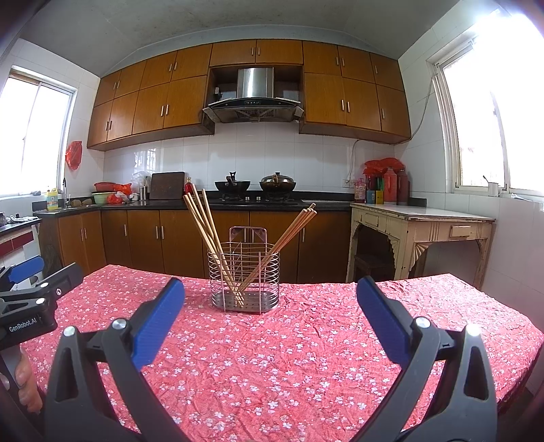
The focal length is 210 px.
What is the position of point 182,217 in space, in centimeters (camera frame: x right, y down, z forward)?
(-68.8, -3.7, 152.6)

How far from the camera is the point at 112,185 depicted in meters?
1.824

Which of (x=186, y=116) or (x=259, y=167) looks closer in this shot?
(x=186, y=116)

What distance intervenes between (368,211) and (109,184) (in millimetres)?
2498

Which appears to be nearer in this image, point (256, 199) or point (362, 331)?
point (362, 331)

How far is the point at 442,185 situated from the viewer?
4.082 feet

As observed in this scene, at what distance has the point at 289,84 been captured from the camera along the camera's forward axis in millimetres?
1887

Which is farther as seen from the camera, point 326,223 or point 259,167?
point 259,167

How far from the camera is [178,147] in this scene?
6.564 ft

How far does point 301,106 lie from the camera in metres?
1.699

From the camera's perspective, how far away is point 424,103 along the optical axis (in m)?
1.275

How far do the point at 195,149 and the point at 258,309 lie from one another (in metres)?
2.011

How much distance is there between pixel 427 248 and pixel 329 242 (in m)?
0.949

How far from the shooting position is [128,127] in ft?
5.270

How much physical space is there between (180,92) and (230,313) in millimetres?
1980

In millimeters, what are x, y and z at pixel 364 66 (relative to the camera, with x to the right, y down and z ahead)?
(931, -1546, 1500)

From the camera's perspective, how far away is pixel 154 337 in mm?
70

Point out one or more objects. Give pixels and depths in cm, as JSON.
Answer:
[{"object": "tablecloth", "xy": [306, 357], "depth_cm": 27.0}, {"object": "cream side table", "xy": [422, 221], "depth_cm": 71.7}]
